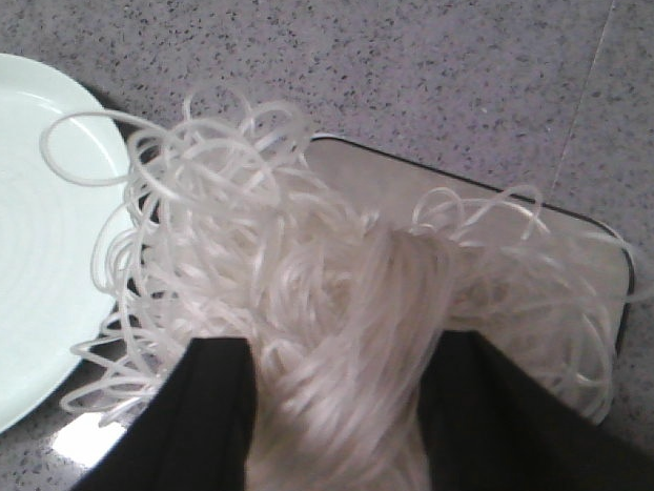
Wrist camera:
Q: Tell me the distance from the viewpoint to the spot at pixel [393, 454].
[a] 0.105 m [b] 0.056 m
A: [a]
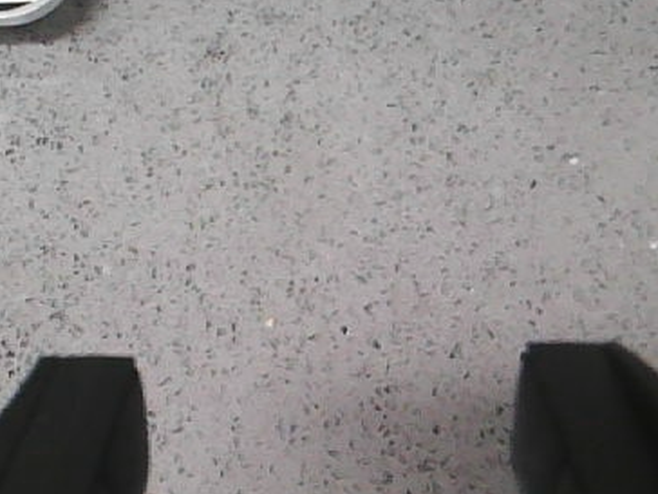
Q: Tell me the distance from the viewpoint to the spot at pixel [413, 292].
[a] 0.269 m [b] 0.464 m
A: [a]
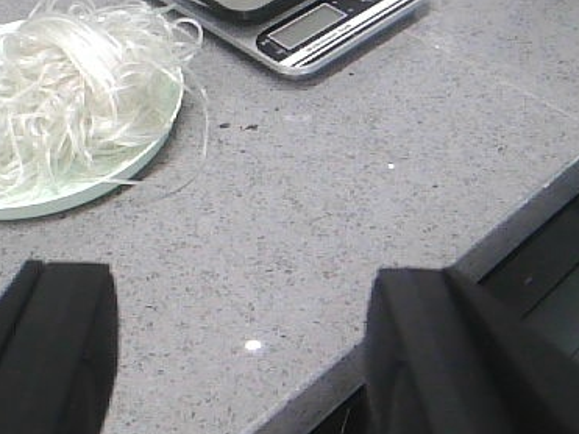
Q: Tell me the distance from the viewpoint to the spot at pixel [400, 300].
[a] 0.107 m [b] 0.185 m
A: [a]
